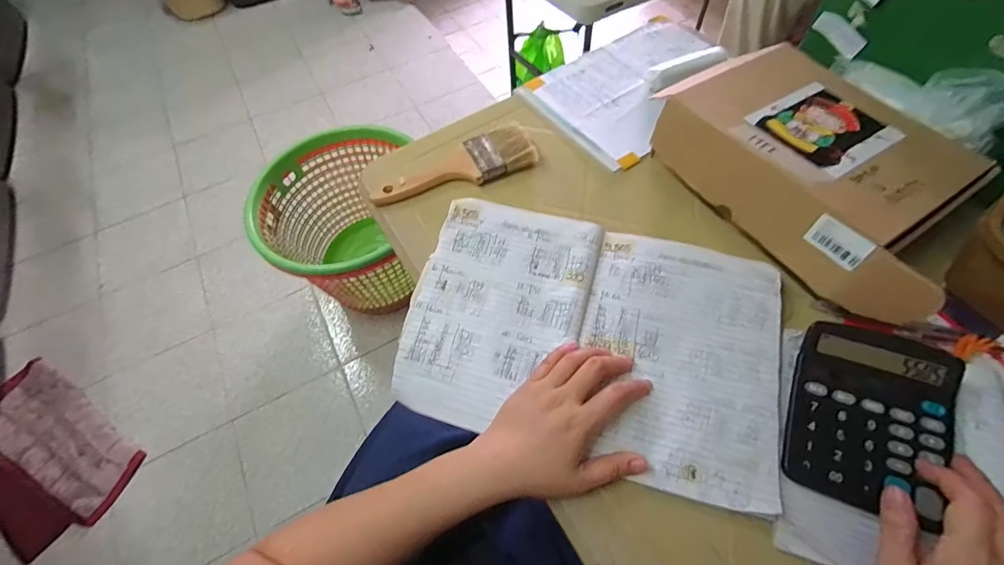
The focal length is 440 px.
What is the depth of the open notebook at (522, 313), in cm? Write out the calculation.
Edges: (408, 308), (778, 399)
Actual size across the view ~ 38.9 cm
Size in pixels = sqrt((778 - 408)**2 + (399 - 308)**2) = 381 px
Depth = focal length * actual size / size in pixels = 440 * 38.9 / 381 = 44.9 cm
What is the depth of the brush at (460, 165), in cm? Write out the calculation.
Edges: (368, 199), (533, 142)
Actual size across the view ~ 22.6 cm
Size in pixels = sqrt((533 - 368)**2 + (199 - 142)**2) = 175 px
Depth = focal length * actual size / size in pixels = 440 * 22.6 / 175 = 56.8 cm
